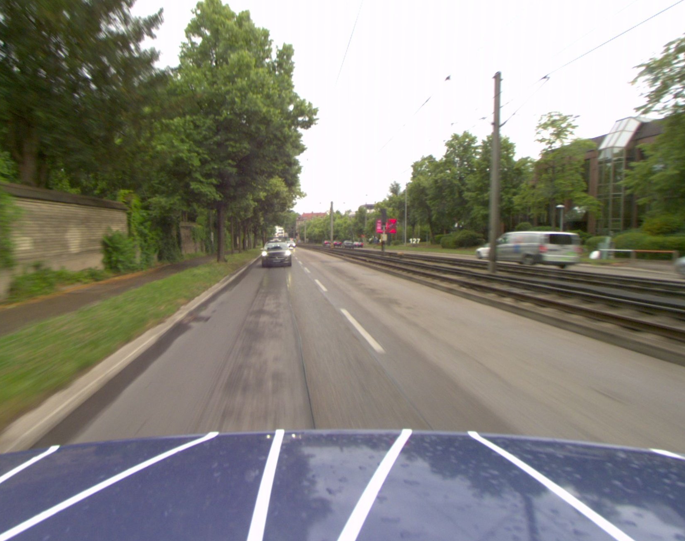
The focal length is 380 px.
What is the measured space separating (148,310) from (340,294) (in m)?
5.85

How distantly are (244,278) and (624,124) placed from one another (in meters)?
39.7

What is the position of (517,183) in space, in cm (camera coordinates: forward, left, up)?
(4414, -1843, 956)

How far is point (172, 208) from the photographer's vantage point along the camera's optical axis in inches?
594

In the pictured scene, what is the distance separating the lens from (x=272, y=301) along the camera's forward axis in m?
9.98

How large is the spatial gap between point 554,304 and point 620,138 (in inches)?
1525

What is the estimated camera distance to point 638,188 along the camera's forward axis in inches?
1123

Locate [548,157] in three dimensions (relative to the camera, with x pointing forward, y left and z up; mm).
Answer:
(38187, -18595, 10667)

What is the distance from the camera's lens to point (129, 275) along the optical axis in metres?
13.3

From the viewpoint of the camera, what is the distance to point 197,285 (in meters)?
11.1

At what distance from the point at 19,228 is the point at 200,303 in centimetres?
429

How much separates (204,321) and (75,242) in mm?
6066

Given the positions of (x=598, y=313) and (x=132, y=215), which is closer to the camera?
(x=598, y=313)

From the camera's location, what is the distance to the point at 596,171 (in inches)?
1650

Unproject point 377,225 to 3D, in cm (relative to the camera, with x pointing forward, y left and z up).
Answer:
(7310, -575, 868)

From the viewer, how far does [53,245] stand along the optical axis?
353 inches

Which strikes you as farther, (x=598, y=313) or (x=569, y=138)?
(x=569, y=138)

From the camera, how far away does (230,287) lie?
13.1m

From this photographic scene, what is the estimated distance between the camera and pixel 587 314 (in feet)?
30.5

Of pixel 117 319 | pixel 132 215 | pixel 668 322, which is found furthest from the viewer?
pixel 132 215

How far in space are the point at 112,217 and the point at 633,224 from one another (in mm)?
42495

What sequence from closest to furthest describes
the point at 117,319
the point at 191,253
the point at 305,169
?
1. the point at 117,319
2. the point at 305,169
3. the point at 191,253

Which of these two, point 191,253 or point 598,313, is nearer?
point 598,313
